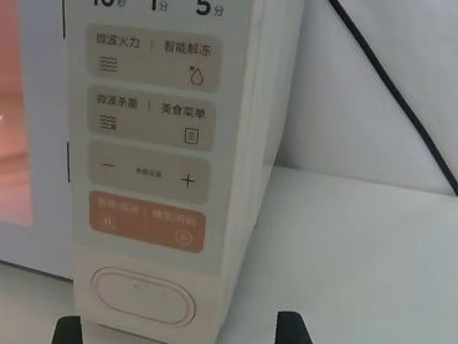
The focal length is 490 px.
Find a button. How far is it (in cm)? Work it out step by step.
Location: (145, 298)
Endpoints: (90, 281), (195, 311)
Span in pixels = sqrt((195 - 90)**2 + (311 - 281)**2) = 109 px
True span ~ 5.9 cm
Distance = focal length * true span / span in pixels = 490 * 5.9 / 109 = 26.5 cm
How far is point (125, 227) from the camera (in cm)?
24.3
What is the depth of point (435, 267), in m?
0.367
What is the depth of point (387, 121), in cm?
47.2
